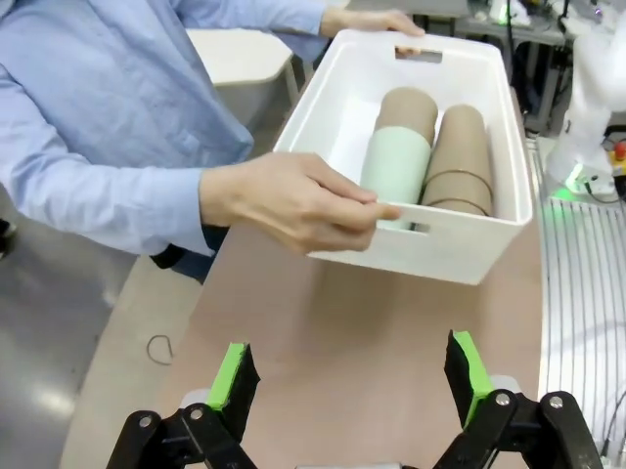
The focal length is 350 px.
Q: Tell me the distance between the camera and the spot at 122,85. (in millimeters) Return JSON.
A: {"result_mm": 498}
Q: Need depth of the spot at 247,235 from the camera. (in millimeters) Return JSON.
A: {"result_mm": 693}
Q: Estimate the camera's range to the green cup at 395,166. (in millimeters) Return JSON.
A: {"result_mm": 385}
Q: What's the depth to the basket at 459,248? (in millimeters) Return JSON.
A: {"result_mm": 332}
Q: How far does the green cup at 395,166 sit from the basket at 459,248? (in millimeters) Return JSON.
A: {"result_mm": 118}
